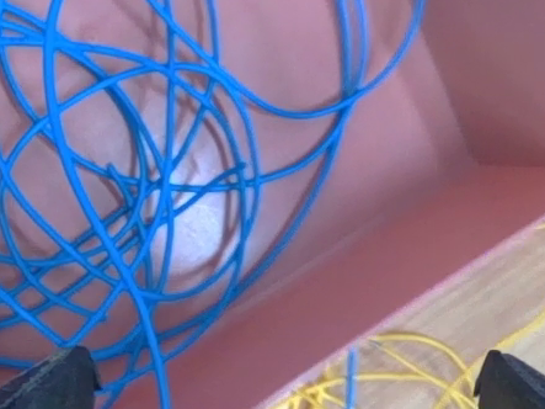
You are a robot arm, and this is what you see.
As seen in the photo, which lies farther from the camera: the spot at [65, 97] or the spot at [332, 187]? spot at [332, 187]
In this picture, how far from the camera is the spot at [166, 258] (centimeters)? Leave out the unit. 21.9
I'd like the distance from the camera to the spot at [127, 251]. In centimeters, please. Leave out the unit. 22.2
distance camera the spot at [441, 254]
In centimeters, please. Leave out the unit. 21.5
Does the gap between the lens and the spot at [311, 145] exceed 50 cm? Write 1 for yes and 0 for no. 0
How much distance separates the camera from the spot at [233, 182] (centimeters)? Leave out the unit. 23.4
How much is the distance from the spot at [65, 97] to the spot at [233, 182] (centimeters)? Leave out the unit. 5.2
